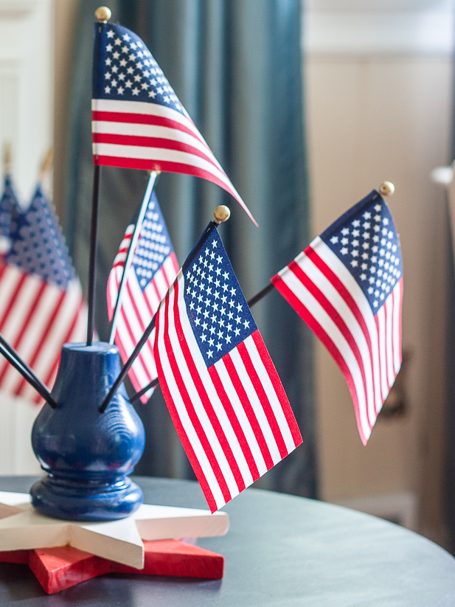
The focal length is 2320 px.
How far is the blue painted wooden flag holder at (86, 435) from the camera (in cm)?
154.0
